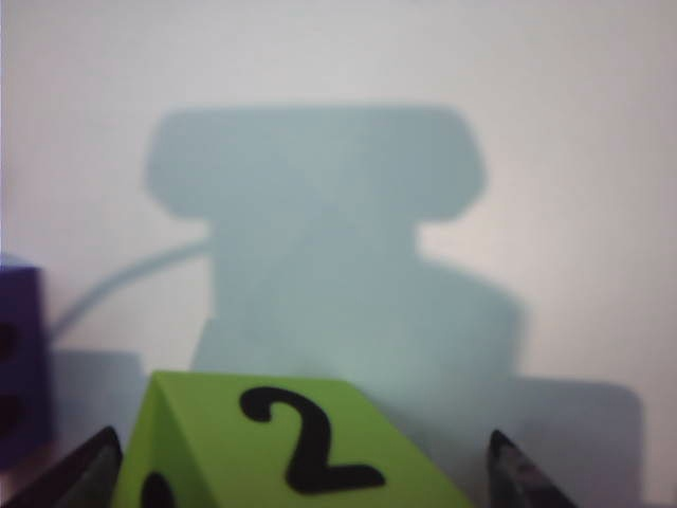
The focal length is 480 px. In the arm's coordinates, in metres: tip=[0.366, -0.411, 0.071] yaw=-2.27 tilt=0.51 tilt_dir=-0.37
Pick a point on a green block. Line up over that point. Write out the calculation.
Green block: at (222, 439)
Where the gripper would land: (300, 447)
Gap right in the image ≈ -0.010 m
Gap up in the image ≈ 0.006 m
Image right, in the arm's axes = (cos(yaw), sin(yaw)) = (cos(-2.27), sin(-2.27)) = (-0.644, -0.765)
Image up, in the arm's axes = (-sin(yaw), cos(yaw)) = (0.765, -0.644)
Move = gap right × image right + gap up × image up = -0.010 × (-0.644, -0.765) + 0.006 × (0.765, -0.644) = (0.011, 0.004) m
New position = tip + move = (0.366, -0.411) + (0.011, 0.004) = (0.377, -0.407) m
Length of the move = √(0.011² + 0.004²) = 0.012 m
Lined up before moving (within 0.02 m)? 0.012 < 0.02, so yes
